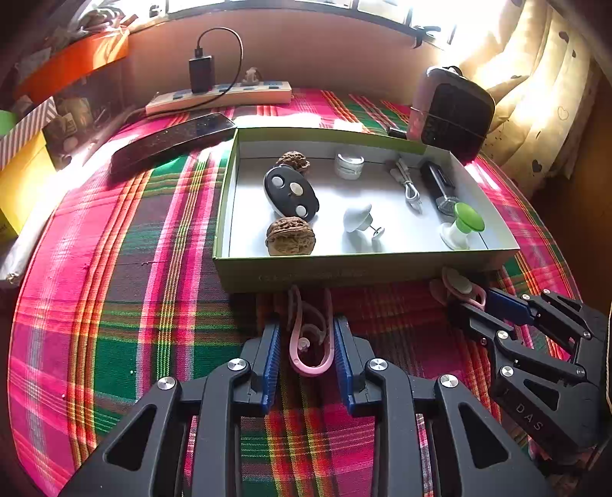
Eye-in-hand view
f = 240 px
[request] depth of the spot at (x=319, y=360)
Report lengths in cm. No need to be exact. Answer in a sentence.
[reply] Along the camera's viewing axis, the spot at (x=319, y=360) is 12 cm out.
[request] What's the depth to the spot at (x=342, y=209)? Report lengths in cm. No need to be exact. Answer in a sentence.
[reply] The distance between the lens and the spot at (x=342, y=209) is 18 cm.
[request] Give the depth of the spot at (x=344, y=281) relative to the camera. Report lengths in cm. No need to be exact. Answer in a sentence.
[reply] Along the camera's viewing axis, the spot at (x=344, y=281) is 13 cm out.
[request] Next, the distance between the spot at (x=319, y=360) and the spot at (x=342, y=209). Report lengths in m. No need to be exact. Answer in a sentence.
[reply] The actual distance between the spot at (x=319, y=360) and the spot at (x=342, y=209) is close to 0.12 m.
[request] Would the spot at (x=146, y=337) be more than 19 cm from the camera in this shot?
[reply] no
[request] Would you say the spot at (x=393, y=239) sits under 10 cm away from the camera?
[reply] no
